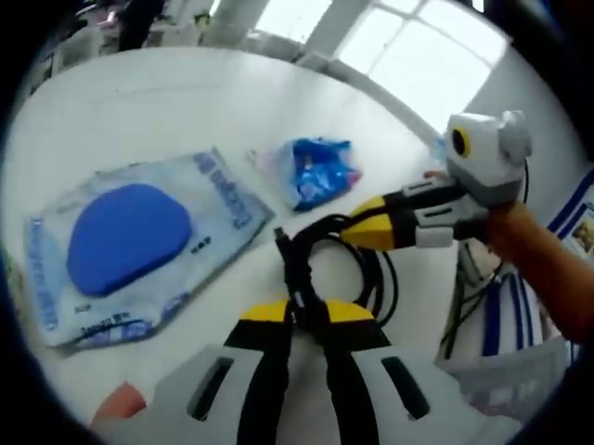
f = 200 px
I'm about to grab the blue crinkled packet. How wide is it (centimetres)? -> approximately 7.4cm
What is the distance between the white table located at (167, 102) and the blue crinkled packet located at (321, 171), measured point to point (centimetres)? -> approximately 26.1cm
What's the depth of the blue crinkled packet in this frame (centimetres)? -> approximately 22.7cm
